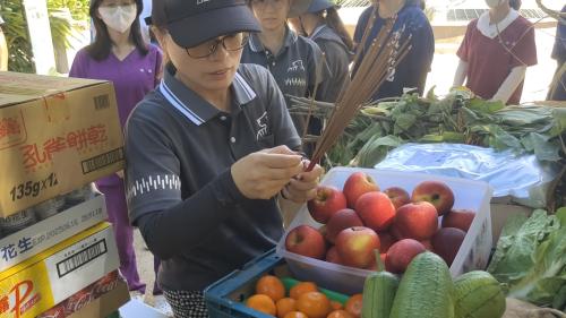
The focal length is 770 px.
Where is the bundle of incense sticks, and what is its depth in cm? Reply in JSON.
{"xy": [363, 80], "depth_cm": 136.7}
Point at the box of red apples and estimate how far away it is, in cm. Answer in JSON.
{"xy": [387, 226], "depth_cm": 145.3}
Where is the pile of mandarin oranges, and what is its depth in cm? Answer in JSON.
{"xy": [300, 301], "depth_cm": 134.5}
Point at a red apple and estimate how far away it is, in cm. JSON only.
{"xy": [357, 246], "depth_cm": 135.8}
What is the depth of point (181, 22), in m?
1.48
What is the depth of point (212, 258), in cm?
162.0
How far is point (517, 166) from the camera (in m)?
1.94
